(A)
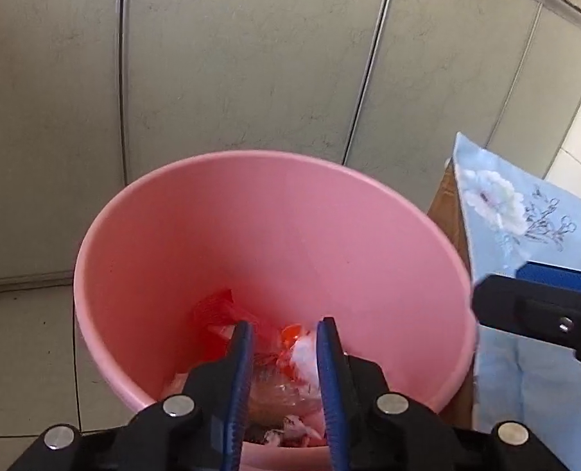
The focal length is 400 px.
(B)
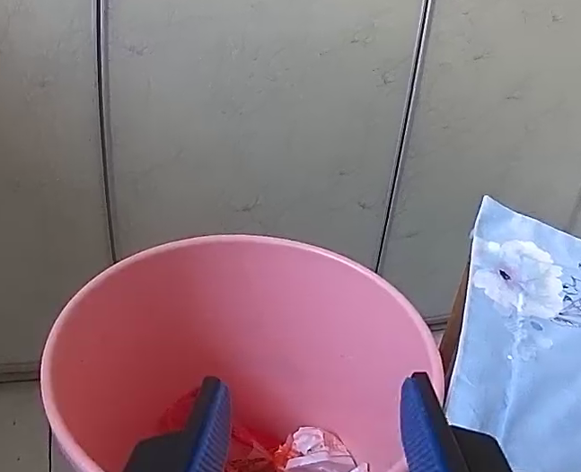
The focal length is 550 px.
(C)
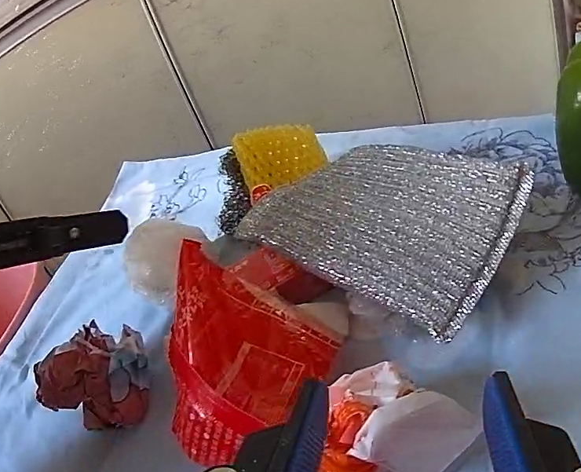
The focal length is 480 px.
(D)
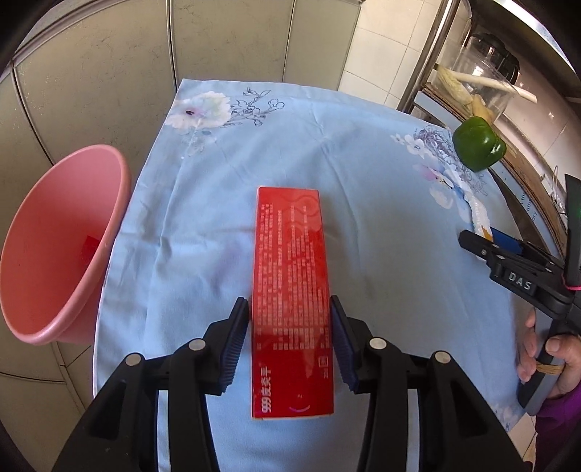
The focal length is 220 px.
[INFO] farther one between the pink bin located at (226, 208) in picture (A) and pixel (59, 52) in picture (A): pixel (59, 52) in picture (A)
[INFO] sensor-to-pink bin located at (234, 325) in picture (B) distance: 0.410 m
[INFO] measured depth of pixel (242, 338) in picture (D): 0.098 m
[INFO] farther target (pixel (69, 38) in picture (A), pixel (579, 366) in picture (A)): pixel (69, 38) in picture (A)
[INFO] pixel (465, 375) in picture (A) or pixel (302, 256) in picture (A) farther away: pixel (302, 256) in picture (A)
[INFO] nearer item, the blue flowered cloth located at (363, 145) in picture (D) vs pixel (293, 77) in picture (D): the blue flowered cloth located at (363, 145) in picture (D)
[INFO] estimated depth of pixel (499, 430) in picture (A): 0.067 m
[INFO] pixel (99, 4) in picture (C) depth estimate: 0.665 m
